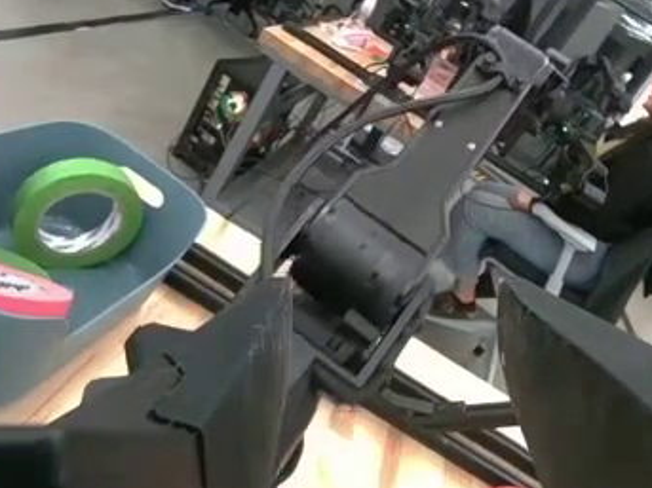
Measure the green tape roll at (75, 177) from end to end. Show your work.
Actual size ≈ 11.3 cm
Endpoints: (16, 212), (141, 212)
Size in the image = 141 − 16 = 125 px
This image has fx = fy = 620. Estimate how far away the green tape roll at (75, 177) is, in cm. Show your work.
Depth = focal length × actual size ÷ size in the image = 620 × 11.3 ÷ 125 = 56.0 cm
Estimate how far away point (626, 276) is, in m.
1.962
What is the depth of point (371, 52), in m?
2.146
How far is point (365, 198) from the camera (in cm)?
32.9
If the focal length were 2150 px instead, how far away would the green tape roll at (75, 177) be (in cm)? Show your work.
Depth = focal length × actual size ÷ size in the image = 2150 × 11.3 ÷ 125 = 194.4 cm
